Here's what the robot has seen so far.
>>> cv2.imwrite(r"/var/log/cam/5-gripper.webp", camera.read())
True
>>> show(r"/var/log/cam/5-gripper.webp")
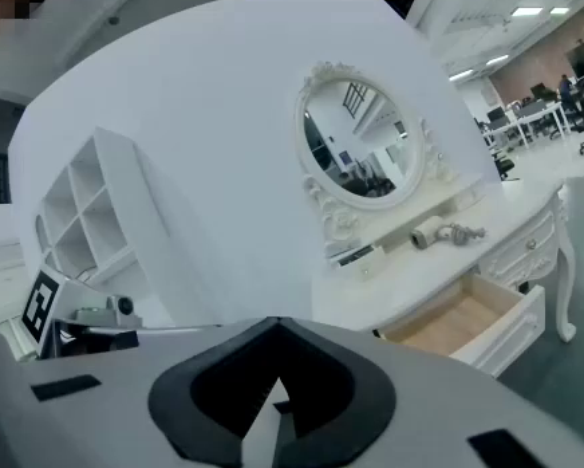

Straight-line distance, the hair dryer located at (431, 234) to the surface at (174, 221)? About 1117 millimeters apart.
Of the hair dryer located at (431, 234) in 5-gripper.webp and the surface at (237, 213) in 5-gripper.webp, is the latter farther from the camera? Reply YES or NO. YES
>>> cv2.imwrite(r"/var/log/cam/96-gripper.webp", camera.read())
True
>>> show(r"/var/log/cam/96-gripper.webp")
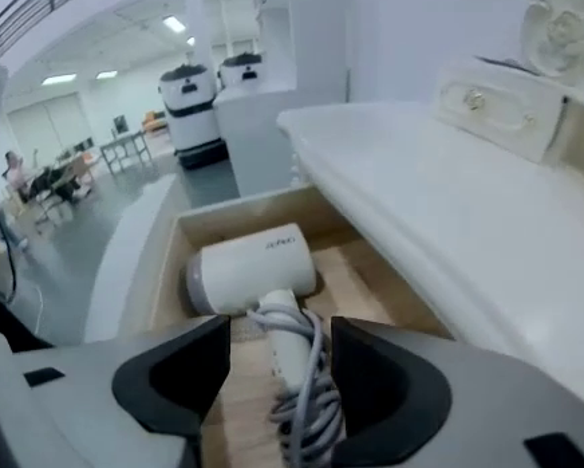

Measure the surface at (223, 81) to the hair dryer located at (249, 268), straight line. My estimate is 2277 millimeters.
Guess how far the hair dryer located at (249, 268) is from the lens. It's roughly 184 millimeters from the lens.
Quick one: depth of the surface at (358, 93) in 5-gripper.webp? I'd say 789 millimeters.
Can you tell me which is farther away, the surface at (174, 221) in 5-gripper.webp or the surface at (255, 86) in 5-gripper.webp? The surface at (174, 221) in 5-gripper.webp is further.
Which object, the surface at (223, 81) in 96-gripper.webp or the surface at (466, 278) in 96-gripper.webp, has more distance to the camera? The farther one is the surface at (223, 81) in 96-gripper.webp.
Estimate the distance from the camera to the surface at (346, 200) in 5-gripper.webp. The surface at (346, 200) in 5-gripper.webp sits about 829 millimeters away.
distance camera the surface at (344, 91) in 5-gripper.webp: I'd say 791 millimeters.
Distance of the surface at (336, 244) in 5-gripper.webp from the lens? It's roughly 854 millimeters from the lens.
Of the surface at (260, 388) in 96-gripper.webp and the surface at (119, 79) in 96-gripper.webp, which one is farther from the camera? The surface at (119, 79) in 96-gripper.webp, by depth.
